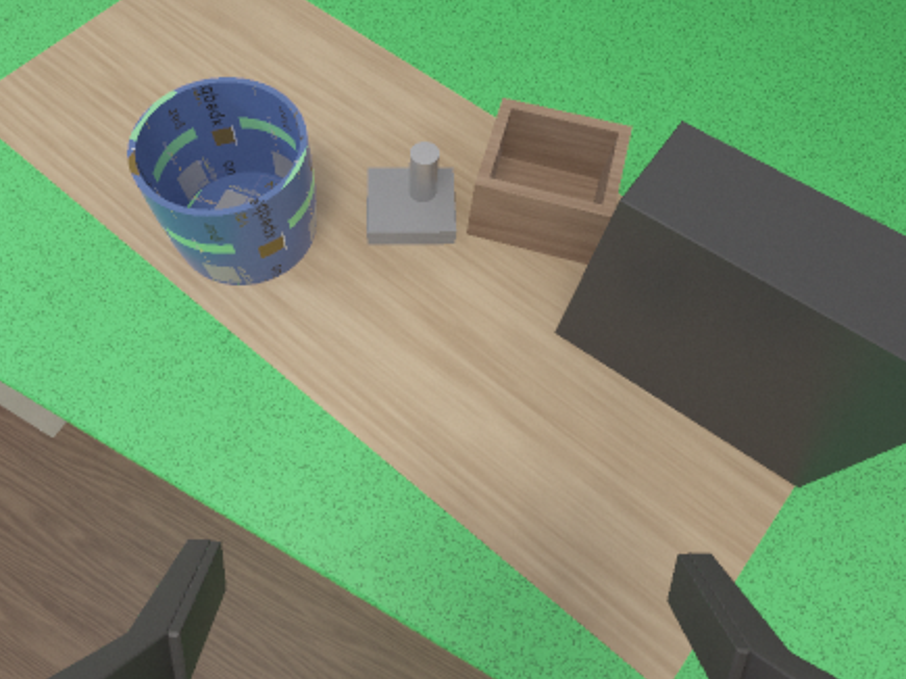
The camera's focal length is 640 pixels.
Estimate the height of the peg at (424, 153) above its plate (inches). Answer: 1.6 inches
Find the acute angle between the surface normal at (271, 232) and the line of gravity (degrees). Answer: 89°
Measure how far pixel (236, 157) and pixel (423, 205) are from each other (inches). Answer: 5.8 inches
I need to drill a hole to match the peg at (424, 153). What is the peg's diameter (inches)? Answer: 0.8 inches
